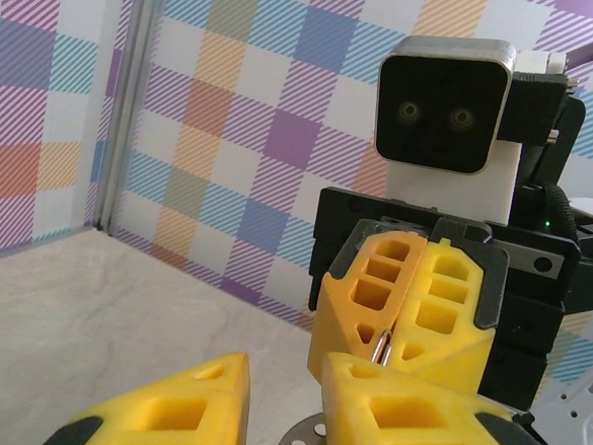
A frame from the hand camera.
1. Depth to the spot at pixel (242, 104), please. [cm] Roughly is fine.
74
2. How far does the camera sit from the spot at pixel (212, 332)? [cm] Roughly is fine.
61
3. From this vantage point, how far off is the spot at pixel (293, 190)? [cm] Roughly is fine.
75
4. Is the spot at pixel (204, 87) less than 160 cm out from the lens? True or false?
true
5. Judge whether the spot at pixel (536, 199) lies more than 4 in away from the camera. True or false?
true
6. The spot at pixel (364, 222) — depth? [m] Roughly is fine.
0.15
